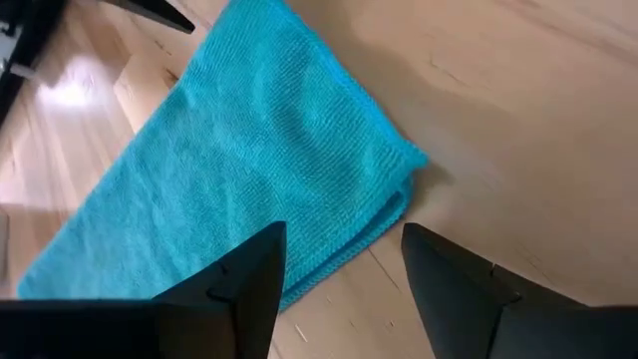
[request] Find the distance between the surface at column 47, row 251 and the camera. Use m.
[reply] 0.262 meters
[request] Tell me how far into the scene the surface at column 622, row 120 sits, measured from the camera. Use m.
[reply] 0.087 meters
[request] depth of the surface at column 34, row 261
Use m.
[reply] 0.271 meters
[request] The surface at column 386, row 67 — depth? Use m.
[reply] 0.128 meters
[request] Does the surface at column 416, row 154 appear closer to the camera than the surface at column 37, row 254 in this picture? (yes/no)
[reply] Yes
